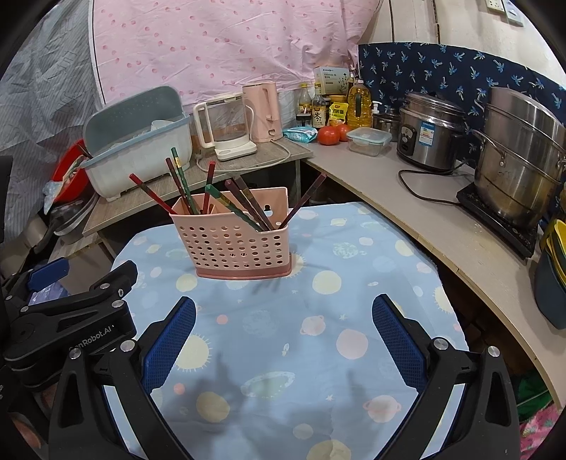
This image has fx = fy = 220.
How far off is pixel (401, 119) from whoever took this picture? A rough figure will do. 61 cm
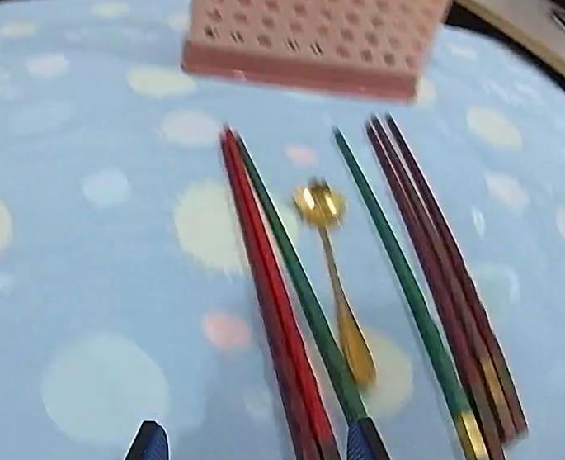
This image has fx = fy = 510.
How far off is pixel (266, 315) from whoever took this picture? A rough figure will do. 21 cm
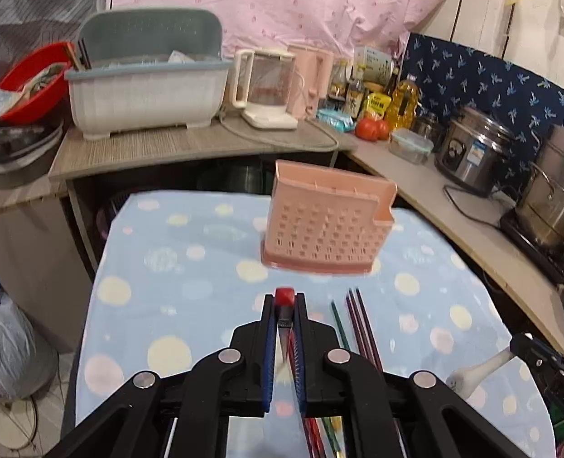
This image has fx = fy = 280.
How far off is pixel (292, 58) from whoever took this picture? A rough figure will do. 65 cm
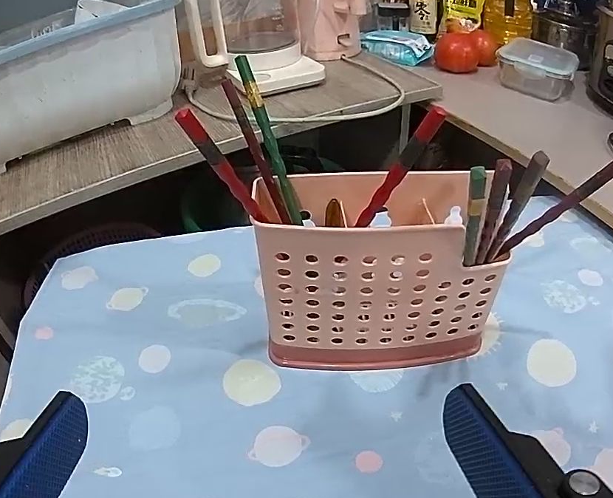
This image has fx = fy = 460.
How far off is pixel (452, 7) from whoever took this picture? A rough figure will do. 89 cm
